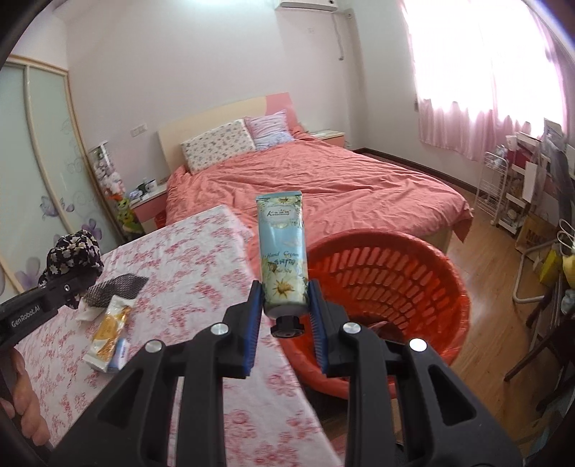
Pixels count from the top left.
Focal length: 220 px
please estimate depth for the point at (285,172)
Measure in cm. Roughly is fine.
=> Roughly 146 centimeters.
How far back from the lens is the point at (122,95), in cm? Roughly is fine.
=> Roughly 145 centimeters.
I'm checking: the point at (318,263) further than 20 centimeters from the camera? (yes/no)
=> Yes.
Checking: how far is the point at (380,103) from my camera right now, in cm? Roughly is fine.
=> Roughly 234 centimeters.
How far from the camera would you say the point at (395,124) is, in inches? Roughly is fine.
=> Roughly 91 inches.
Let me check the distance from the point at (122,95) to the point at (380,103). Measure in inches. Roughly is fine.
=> Roughly 120 inches.
